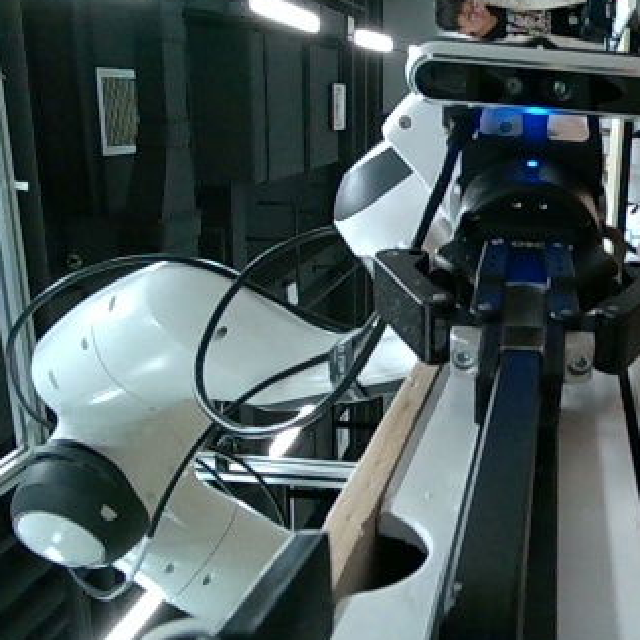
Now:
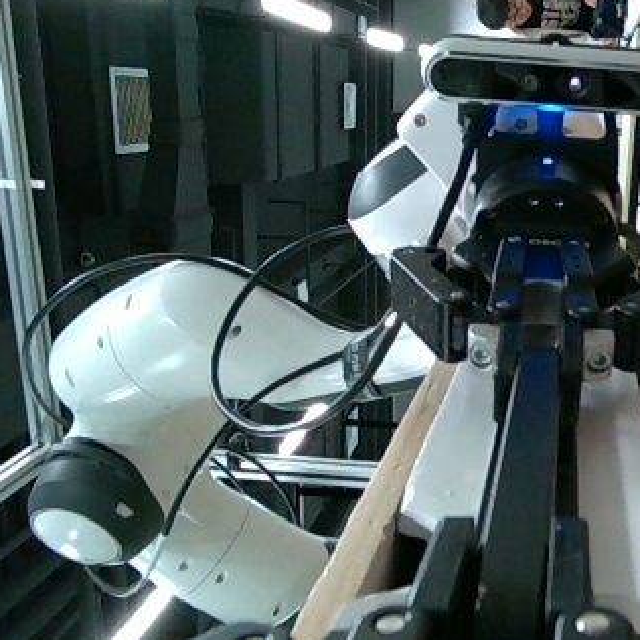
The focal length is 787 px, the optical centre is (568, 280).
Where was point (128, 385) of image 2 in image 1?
[112, 387]
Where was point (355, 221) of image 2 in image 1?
[340, 223]
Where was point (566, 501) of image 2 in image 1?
[543, 500]
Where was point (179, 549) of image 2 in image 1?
[164, 551]
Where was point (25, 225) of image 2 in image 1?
[9, 227]
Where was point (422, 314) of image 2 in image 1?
[405, 317]
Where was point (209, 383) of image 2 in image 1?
[194, 385]
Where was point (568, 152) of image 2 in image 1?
[552, 155]
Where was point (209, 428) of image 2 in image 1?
[194, 430]
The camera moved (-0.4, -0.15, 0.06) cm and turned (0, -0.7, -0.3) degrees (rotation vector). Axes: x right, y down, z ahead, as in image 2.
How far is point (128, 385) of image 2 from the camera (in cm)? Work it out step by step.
In image 1: (112, 387)
Lens distortion: small
Corrected for the turn = (112, 387) rotated by (0, 0.7, 0.3) degrees = (124, 384)
Shift in x = 124 − 128 = -4 px, too small to triangulate
Depth ≈ 56.0 cm
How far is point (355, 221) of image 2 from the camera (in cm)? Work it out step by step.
In image 1: (340, 223)
Lens distortion: small
Corrected for the turn = (340, 223) rotated by (0, 0.7, 0.3) degrees = (351, 222)
Shift in x = 351 − 355 = -4 px, too small to triangulate
Depth ≈ 46.8 cm
